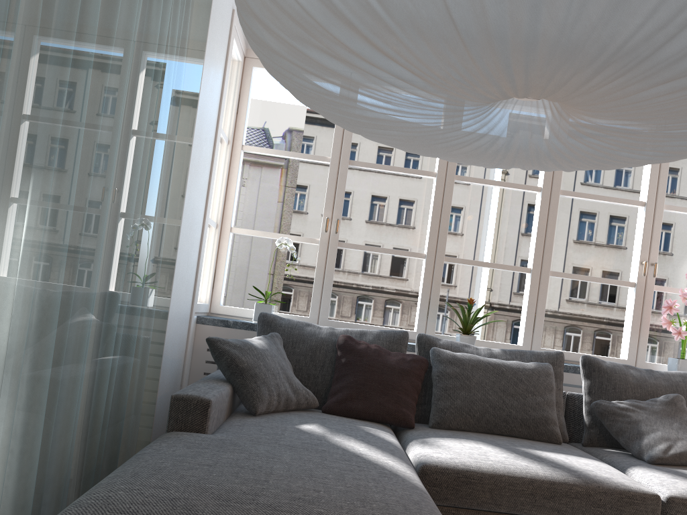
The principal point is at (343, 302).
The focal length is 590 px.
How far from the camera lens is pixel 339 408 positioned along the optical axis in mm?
2853

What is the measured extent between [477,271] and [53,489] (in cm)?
5608

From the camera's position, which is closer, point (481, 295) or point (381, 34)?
point (381, 34)

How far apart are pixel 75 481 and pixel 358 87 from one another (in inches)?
59.7

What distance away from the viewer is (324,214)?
3.78 meters

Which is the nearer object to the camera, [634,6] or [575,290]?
[634,6]

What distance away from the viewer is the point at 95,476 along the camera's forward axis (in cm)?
211

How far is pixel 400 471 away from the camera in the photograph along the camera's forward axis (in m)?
1.99

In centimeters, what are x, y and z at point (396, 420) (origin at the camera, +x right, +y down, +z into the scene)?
(25, 56, 283)

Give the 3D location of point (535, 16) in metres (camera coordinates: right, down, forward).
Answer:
(0.32, -0.48, 1.01)

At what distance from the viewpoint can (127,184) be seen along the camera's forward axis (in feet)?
6.67

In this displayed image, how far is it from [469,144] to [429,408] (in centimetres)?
169

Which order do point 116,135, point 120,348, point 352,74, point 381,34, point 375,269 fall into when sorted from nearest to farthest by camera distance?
point 381,34
point 352,74
point 116,135
point 120,348
point 375,269

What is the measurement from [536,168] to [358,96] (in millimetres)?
687

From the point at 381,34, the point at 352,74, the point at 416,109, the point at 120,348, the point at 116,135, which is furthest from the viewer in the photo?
the point at 120,348

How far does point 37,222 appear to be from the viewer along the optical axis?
146cm

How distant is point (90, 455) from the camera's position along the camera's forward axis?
6.66ft

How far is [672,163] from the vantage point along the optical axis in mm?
47762

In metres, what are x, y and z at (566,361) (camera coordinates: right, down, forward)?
(1.44, 0.38, 3.83)

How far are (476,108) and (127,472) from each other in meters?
1.31

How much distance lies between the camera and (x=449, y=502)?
2.25m

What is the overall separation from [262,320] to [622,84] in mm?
2300

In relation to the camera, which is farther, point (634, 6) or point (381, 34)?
point (381, 34)
